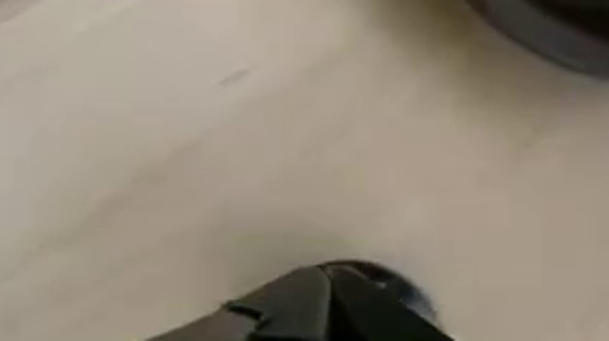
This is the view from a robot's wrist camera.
**Out of the spot at pixel x=492, y=313 and the spot at pixel x=64, y=246, which is closer in?**
The nearer one is the spot at pixel x=64, y=246.

**How much distance separates the camera from the spot at pixel x=146, y=103?**
Around 159 millimetres.

**How far is the spot at pixel x=275, y=116 from where the picture was taken?**
It's about 169 millimetres away.

**Next, the distance between the spot at pixel x=146, y=159 and the spot at pixel x=146, y=103.**
They're about 13 millimetres apart.

